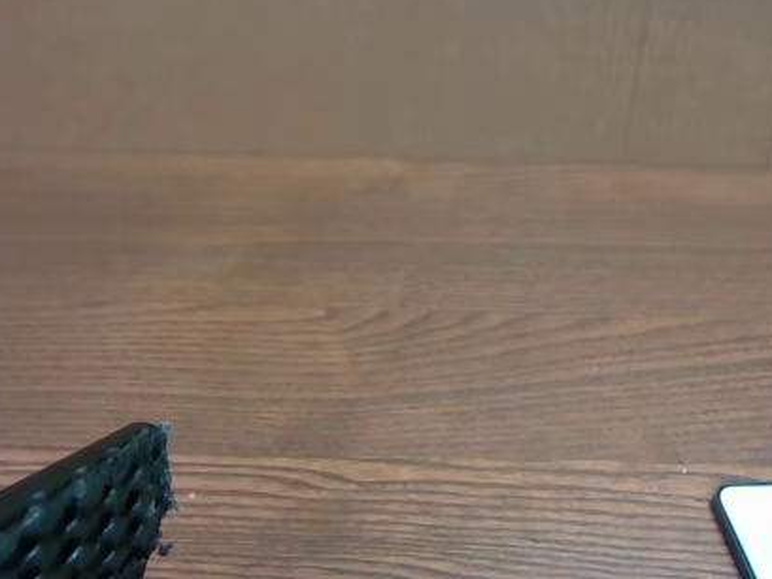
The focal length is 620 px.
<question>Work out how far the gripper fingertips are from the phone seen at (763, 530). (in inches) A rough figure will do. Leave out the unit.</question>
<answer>9</answer>
